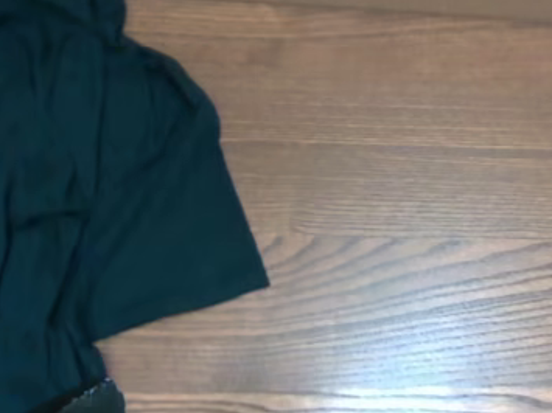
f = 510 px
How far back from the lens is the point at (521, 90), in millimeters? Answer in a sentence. From where the picture was taken, the point at (521, 90) is about 468 millimeters away.
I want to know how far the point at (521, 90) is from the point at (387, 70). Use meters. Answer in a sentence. The 3D distance between the point at (521, 90) and the point at (387, 70) comes to 0.134 meters.
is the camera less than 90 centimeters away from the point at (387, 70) yes
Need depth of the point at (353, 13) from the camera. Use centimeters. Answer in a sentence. The estimated depth of the point at (353, 13) from the camera is 51.9 centimeters.
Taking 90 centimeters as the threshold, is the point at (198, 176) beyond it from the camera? no
